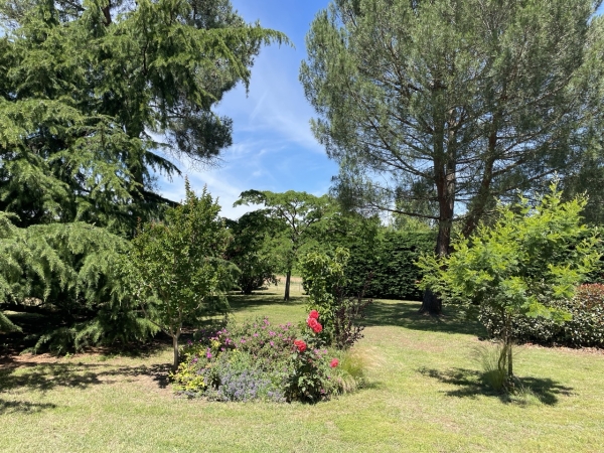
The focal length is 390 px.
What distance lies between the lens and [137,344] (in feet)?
25.8

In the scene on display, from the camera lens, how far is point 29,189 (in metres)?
6.63

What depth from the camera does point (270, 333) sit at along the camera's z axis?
5.84 m

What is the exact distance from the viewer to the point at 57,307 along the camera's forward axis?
25.1 ft

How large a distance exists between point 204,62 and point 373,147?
5.01 metres

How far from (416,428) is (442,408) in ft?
2.52

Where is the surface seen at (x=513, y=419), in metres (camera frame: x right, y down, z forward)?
(2.22, 2.02, 4.07)

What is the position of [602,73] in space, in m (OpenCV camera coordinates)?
(6.67, -3.38, 8.63)

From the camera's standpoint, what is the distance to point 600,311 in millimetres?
7539

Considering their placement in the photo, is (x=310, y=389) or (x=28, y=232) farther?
(x=28, y=232)

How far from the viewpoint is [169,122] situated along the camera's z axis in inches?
432

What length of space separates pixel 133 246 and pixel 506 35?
29.7ft

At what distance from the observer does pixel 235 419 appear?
400 cm

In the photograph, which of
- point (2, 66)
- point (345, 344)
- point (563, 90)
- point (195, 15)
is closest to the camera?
point (345, 344)

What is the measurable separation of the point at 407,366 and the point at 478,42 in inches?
307

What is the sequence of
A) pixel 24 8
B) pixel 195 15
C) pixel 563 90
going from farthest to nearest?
1. pixel 195 15
2. pixel 24 8
3. pixel 563 90

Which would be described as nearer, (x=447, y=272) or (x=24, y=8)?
(x=447, y=272)

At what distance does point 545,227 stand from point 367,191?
7077mm

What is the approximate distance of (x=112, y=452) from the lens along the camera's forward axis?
3.18 metres

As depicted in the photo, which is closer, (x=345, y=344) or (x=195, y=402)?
(x=195, y=402)

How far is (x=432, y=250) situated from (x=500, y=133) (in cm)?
793

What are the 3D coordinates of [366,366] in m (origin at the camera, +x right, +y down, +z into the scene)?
(0.94, 2.03, 5.63)

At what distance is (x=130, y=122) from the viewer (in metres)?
8.33
